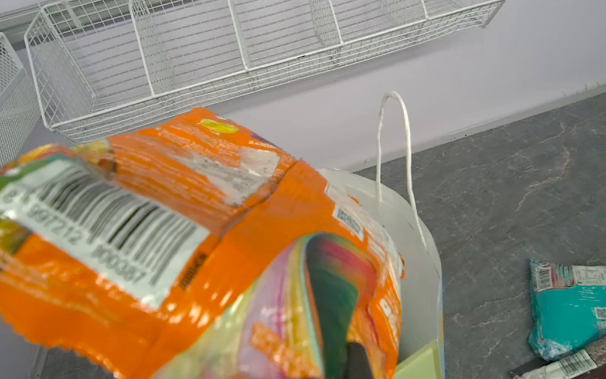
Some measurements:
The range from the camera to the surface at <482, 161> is 0.70 metres.
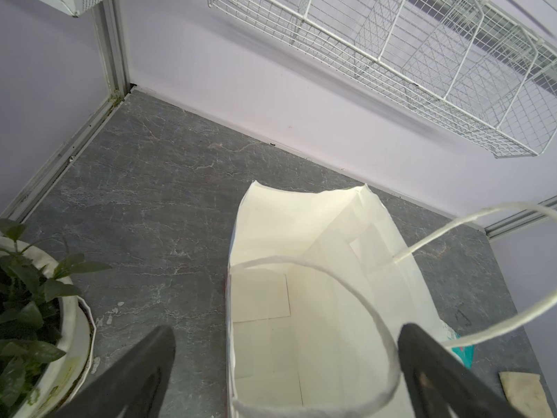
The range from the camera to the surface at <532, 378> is 0.53 metres.
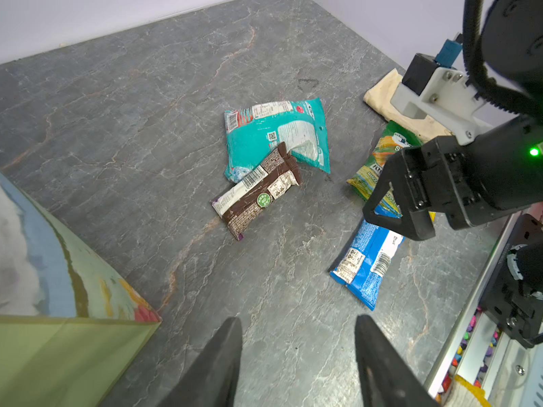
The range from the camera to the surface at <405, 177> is 0.16 metres.
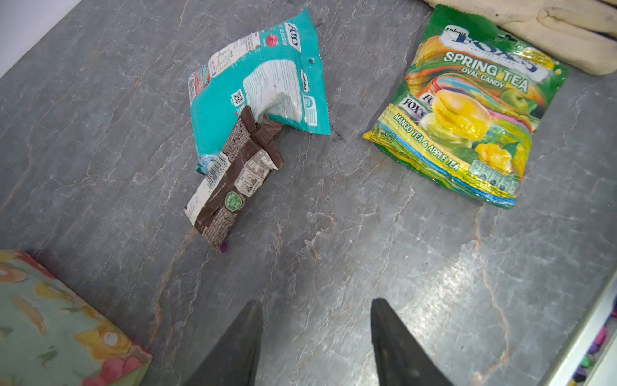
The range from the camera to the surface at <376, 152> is 0.22 metres.
